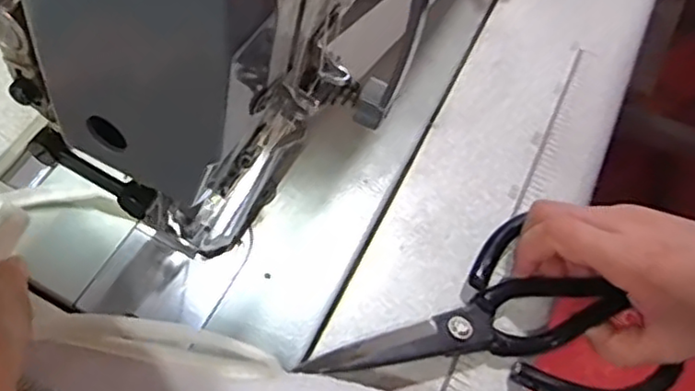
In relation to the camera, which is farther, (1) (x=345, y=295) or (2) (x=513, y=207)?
(2) (x=513, y=207)

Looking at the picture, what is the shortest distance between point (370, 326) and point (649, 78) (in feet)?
3.413

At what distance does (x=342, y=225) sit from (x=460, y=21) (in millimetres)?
209

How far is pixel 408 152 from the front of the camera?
43.2cm

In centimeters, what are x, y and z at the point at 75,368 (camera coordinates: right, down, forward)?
(-12.9, 8.2, 30.3)

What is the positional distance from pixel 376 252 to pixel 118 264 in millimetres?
143

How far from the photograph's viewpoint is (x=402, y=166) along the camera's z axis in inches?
16.70

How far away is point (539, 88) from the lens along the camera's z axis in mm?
490

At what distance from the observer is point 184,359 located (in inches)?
12.43

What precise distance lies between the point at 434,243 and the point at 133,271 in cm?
17.0

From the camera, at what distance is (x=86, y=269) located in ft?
1.125

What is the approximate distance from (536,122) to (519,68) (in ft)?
0.160

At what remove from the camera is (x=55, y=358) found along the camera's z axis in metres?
0.302

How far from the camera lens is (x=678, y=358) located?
370 millimetres

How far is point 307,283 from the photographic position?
367 millimetres

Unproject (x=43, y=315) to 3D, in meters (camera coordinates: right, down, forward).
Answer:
(-0.152, 0.060, 0.320)

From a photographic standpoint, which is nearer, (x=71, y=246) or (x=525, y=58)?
(x=71, y=246)

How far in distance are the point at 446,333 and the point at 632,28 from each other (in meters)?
0.322

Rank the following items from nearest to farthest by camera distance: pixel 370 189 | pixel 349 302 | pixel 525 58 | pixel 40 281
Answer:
1. pixel 40 281
2. pixel 349 302
3. pixel 370 189
4. pixel 525 58

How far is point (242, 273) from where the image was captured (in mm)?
359

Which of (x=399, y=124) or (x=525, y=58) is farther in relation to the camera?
(x=525, y=58)

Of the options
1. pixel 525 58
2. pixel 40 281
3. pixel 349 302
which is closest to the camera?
pixel 40 281

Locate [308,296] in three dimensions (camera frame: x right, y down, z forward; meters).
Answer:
(-0.022, 0.054, 0.363)
